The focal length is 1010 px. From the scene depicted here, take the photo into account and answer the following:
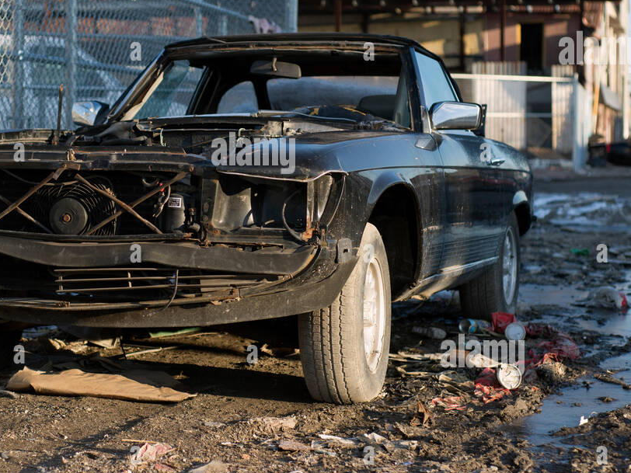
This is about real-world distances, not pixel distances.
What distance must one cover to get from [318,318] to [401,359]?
139cm

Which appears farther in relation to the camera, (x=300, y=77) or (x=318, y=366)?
(x=300, y=77)

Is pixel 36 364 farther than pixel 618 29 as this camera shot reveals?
No

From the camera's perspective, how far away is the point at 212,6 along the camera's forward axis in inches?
389

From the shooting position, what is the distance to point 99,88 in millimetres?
8010

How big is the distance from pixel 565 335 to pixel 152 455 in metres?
3.17

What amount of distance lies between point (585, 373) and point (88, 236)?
104 inches

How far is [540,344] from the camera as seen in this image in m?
5.79

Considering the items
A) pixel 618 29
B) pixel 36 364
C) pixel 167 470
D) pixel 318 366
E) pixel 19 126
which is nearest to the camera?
pixel 167 470

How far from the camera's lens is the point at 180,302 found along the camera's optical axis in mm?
4034

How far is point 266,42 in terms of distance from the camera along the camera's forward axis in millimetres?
5698

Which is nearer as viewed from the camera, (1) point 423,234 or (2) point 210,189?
(2) point 210,189

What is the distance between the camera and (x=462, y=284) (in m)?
6.28

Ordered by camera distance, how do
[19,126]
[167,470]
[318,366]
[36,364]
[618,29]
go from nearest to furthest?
1. [167,470]
2. [318,366]
3. [36,364]
4. [19,126]
5. [618,29]

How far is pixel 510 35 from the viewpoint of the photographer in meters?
33.6

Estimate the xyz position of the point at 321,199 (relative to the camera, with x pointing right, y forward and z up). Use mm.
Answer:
(22, 3985, 144)

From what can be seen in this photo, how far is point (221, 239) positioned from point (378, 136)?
3.21 feet

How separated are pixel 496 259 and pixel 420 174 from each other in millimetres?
1753

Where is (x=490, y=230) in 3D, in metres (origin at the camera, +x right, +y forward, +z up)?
(1.04, 6.12, 0.04)

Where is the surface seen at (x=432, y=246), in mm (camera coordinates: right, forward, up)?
(567, 4978, -48)

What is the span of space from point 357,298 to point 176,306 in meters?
0.74

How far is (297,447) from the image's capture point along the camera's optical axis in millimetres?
3776

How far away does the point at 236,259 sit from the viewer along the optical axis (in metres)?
3.93
